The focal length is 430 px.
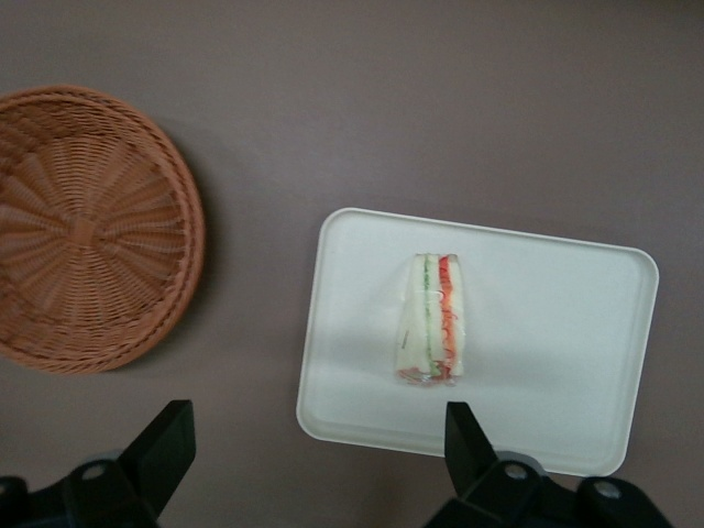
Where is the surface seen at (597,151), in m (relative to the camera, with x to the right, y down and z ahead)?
(0.270, -0.132, 0.472)

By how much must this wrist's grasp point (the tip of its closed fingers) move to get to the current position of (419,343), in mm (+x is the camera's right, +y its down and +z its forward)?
(74, 18, 243)

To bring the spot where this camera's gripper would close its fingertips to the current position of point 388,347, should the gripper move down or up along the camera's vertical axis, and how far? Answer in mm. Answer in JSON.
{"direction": "down", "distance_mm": 36}

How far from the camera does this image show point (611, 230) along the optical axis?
18.78 inches

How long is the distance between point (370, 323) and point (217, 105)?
30.0 cm

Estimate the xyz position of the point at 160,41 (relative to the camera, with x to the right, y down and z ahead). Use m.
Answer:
(-0.217, -0.255, 0.472)

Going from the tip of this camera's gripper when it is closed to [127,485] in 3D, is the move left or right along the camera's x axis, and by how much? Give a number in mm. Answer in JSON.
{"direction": "left", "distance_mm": 42}

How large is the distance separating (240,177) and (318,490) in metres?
0.374

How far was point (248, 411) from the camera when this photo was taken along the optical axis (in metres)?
0.497

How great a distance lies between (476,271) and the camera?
0.483 metres

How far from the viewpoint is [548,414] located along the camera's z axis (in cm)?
49.1

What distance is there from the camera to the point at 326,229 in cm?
47.6

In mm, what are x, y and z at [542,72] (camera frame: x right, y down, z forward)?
(207, -218, 467)

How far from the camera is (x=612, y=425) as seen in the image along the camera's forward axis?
490 millimetres

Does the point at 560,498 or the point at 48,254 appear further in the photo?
the point at 48,254

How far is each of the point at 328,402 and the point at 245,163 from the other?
0.288 metres

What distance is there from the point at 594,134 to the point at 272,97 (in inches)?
14.20

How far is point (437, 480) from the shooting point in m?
0.498

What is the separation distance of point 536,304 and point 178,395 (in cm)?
42.6

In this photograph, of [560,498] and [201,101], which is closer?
[560,498]

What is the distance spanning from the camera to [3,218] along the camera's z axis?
47.5 cm

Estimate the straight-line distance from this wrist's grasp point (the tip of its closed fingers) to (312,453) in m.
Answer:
0.374

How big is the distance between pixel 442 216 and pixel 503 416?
0.792ft

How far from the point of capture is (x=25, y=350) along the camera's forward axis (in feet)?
1.471
